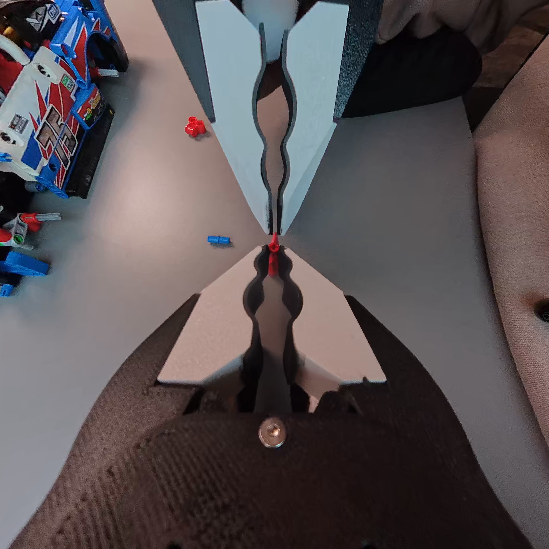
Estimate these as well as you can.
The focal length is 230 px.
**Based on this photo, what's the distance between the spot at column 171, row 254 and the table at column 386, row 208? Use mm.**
170 millimetres

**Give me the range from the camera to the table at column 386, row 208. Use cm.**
18.4 centimetres

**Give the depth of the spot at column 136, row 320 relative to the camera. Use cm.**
15.2 centimetres

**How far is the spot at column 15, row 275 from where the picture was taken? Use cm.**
15.6 centimetres

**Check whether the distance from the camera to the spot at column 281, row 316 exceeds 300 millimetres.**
no

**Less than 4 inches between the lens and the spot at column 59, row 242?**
no

